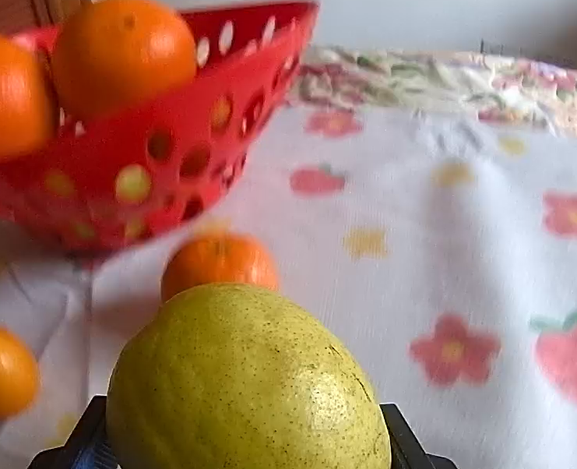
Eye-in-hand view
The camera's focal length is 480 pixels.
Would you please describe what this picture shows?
A gripper is at a large yellow-green fruit on a table with a patterned cloth, with orange citrus fruits nearby and in a perforated container.
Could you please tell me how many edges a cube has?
Twelve edges
Which sits in front relative to the camera, the yellow-green lemon located at <248, 421> or the tangerine located at <217, 266>?
The yellow-green lemon.
Need depth of the basket located at <131, 153> from the camera.
About 17.0 centimeters.
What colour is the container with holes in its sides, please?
Red
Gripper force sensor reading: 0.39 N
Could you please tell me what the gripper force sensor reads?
The gripper force sensor reads 0.39 N.
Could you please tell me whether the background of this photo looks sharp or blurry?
Somewhat blurry
